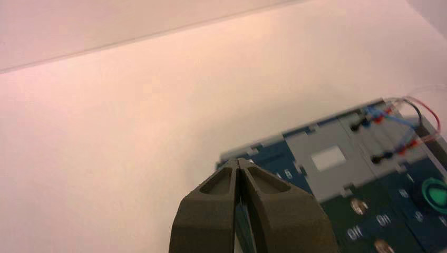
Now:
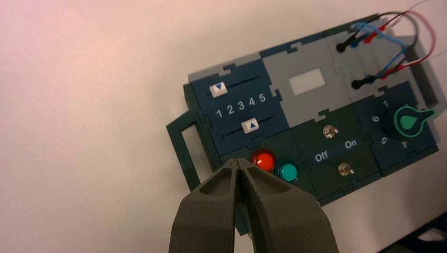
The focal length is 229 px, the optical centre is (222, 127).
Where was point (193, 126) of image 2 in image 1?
hidden
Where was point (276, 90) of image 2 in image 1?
[300, 166]
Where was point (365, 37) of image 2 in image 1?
[374, 118]
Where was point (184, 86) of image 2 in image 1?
[216, 163]
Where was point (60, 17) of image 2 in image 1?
[115, 109]
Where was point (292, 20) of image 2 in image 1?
[306, 106]
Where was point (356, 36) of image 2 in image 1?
[366, 117]
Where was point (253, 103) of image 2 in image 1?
[280, 178]
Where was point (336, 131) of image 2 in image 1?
[365, 207]
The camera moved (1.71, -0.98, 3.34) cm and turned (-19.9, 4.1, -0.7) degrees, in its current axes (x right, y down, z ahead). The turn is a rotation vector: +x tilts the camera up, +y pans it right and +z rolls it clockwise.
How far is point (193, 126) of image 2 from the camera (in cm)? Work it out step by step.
In image 1: hidden, so can't triangulate
Depth by eye ≈ 36.6 cm
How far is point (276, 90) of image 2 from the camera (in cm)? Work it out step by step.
In image 1: (300, 166)
Lens distortion: small
Corrected for the turn = (300, 166) rotated by (19.9, -4.1, 0.7) degrees = (282, 86)
Shift in x = 282 − 276 = 6 px, too small to triangulate
Depth by eye ≈ 30.1 cm
